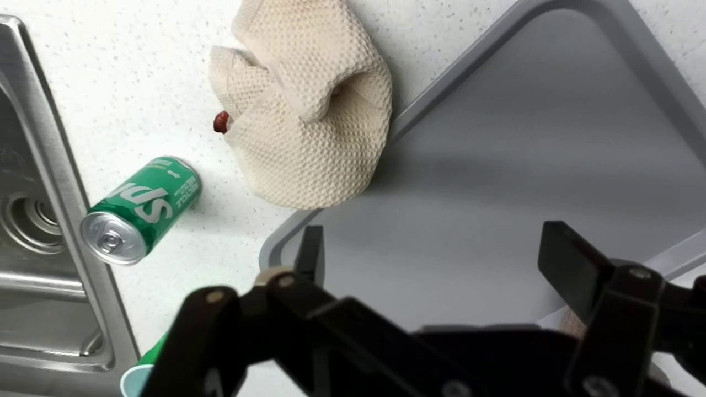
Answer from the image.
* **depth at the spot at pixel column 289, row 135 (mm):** 310
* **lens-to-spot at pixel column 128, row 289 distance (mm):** 498
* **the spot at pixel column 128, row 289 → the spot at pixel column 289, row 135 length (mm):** 339
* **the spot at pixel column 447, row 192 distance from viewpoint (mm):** 387
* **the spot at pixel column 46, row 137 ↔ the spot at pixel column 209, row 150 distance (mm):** 169
